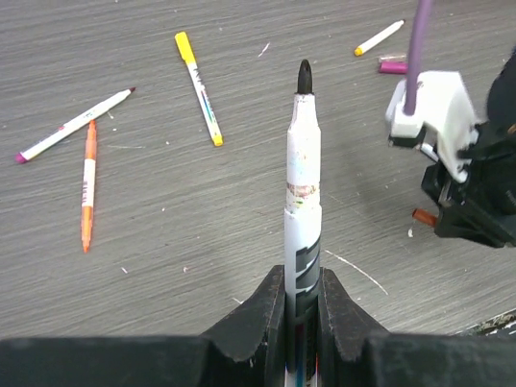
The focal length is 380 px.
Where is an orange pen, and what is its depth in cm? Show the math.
Location: (91, 134)
Opposite edges: (84, 252), (92, 120)
Size in pixels = √((92 − 84)² + (252 − 120)²) = 132 px
Physical size ≈ 13.7 cm
Distance = focal length × physical size / size in pixels = 380 × 13.7 / 132 = 39.4 cm
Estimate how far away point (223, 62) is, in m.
0.425
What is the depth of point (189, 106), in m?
0.407
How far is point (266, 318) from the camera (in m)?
0.092
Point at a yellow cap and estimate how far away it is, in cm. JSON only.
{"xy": [182, 38], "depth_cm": 41.3}
